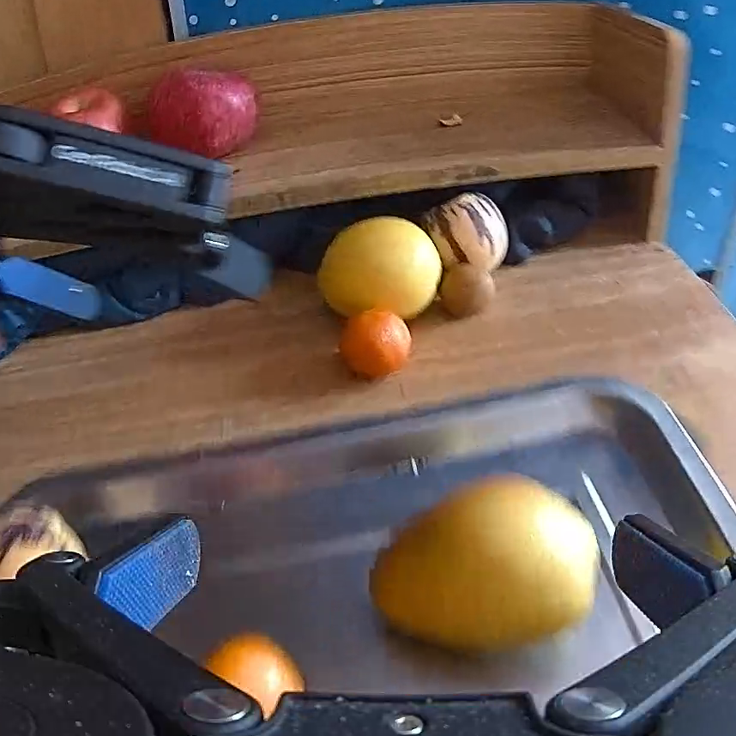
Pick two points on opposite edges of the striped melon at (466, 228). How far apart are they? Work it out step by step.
True size ≈ 4.5 cm
Opposite edges: (451, 199), (489, 271)
Size in the image = √((489 - 451)² + (271 - 199)²) = 81 px
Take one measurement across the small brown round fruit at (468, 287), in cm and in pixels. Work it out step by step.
True size ≈ 2.8 cm
Opposite edges: (458, 317), (475, 267)
Size in the image = √((475 - 458)² + (317 - 267)²) = 53 px
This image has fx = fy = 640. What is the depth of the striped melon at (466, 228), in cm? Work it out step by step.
Depth = focal length · true size / size in the image = 640 · 4.5 / 81 = 35.6 cm
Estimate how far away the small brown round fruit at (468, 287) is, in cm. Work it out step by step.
Depth = focal length · true size / size in the image = 640 · 2.8 / 53 = 33.8 cm
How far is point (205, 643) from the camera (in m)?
0.210
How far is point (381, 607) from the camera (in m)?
0.202
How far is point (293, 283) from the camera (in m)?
0.380
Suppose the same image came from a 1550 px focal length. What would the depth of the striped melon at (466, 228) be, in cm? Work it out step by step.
Depth = focal length · true size / size in the image = 1550 · 4.5 / 81 = 86.1 cm
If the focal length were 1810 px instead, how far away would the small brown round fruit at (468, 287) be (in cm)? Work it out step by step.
Depth = focal length · true size / size in the image = 1810 · 2.8 / 53 = 95.6 cm
